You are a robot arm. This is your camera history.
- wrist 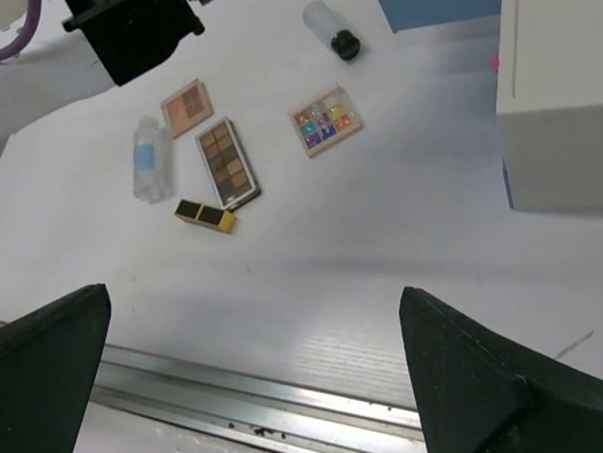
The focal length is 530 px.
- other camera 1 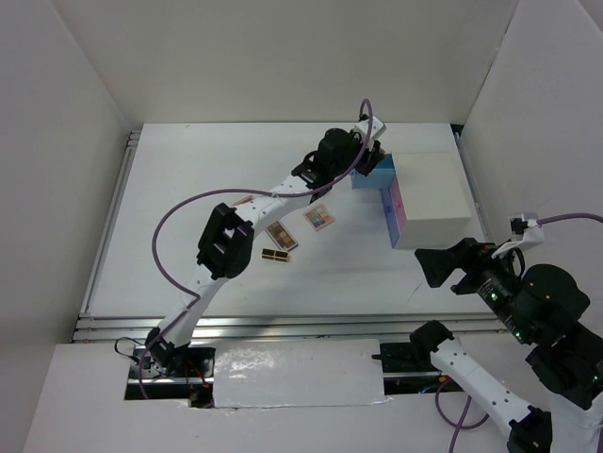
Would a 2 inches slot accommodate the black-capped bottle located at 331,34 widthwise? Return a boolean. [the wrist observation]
true

